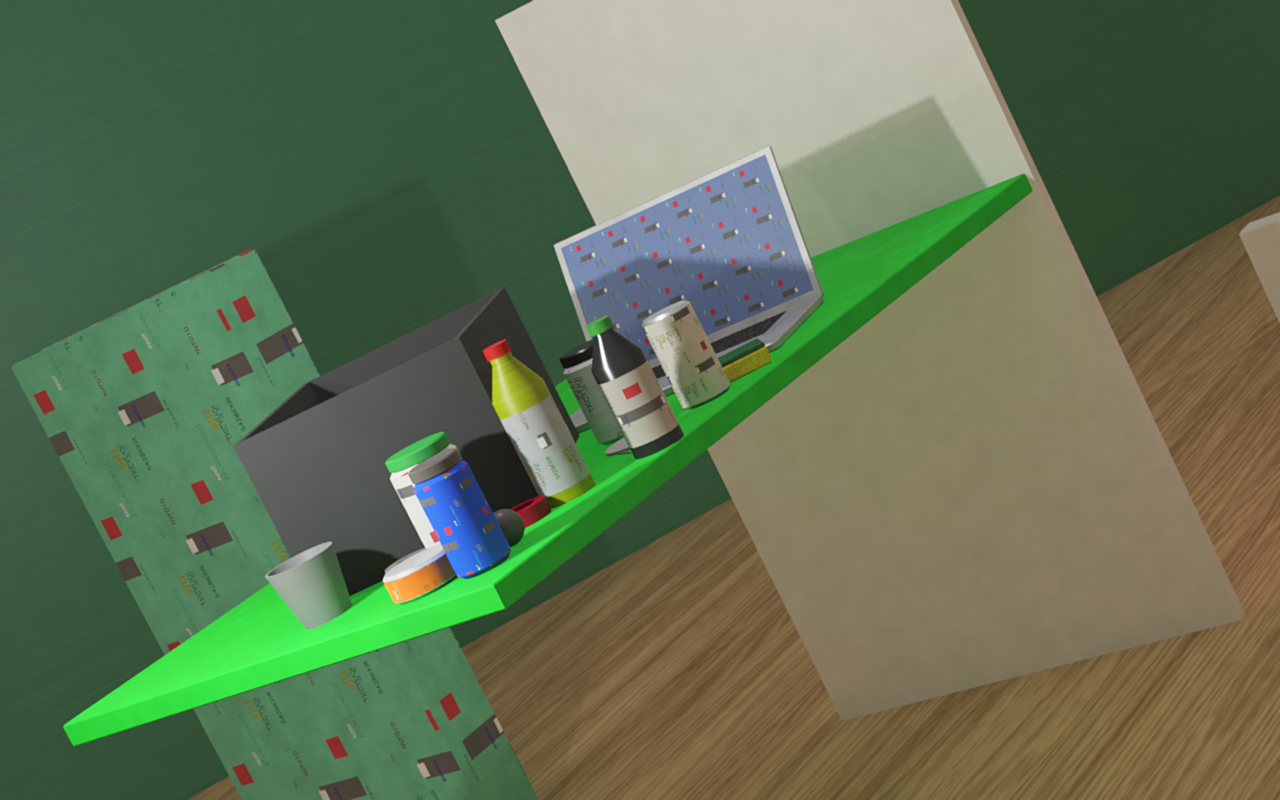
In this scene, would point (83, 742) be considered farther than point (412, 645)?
No

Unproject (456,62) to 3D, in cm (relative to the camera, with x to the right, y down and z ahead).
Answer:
(-45.6, -83.8, 640.0)

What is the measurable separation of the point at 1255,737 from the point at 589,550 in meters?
3.232

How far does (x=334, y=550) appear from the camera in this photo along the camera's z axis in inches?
116.72

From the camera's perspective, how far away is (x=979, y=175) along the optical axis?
383.1 cm

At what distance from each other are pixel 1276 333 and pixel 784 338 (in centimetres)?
248.9

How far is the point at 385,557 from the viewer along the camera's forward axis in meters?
3.031

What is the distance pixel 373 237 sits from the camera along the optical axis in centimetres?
635.3

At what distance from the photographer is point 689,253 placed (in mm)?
3587

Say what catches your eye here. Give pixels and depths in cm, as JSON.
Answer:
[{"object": "jar", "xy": [459, 514], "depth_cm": 275.4}, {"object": "bottle", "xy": [632, 391], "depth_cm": 297.0}]

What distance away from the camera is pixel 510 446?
2994 mm

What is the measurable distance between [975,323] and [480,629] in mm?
2758

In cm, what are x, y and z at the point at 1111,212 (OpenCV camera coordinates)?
(125.7, -50.0, 686.9)

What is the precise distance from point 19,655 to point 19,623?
76mm

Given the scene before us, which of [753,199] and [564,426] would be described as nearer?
[564,426]

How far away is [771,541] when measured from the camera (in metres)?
4.288

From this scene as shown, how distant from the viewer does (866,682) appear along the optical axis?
4297 mm

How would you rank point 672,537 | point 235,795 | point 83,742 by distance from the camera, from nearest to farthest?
point 83,742 → point 235,795 → point 672,537
